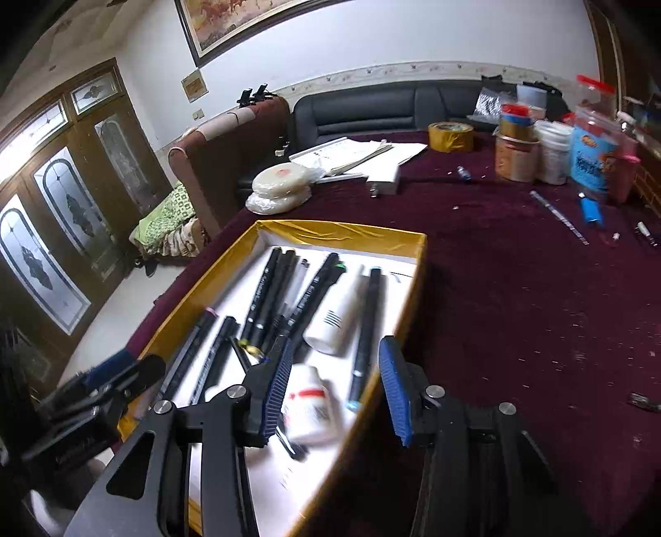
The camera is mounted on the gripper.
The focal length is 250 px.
Prompt: For my depth test, please say which of the tape roll near column 450, row 134 and the point at column 142, row 202 is the farther object.
Response: In terms of distance to the camera, between the tape roll near column 450, row 134 and the point at column 142, row 202 the larger belongs to the point at column 142, row 202.

Prompt: For my depth test, please say which of the white charger near column 386, row 180 and the white bottle near column 310, row 409 is the farther object.
Response: In terms of distance to the camera, between the white charger near column 386, row 180 and the white bottle near column 310, row 409 the larger belongs to the white charger.

Prompt: For my depth test, please say which of the point at column 410, row 480 and the point at column 439, row 394 is the farther object.
Response: In terms of distance to the camera, between the point at column 410, row 480 and the point at column 439, row 394 the larger belongs to the point at column 410, row 480.

Prompt: For my depth test, please say which of the point at column 507, row 278 and the point at column 118, row 263 is the farther object.
Response: In terms of distance to the camera, between the point at column 507, row 278 and the point at column 118, row 263 the larger belongs to the point at column 118, row 263.

Prompt: For my depth test, please say which of the point at column 410, row 187 and the point at column 127, row 208 is the farther object.
Response: In terms of distance to the camera, between the point at column 410, row 187 and the point at column 127, row 208 the larger belongs to the point at column 127, row 208.

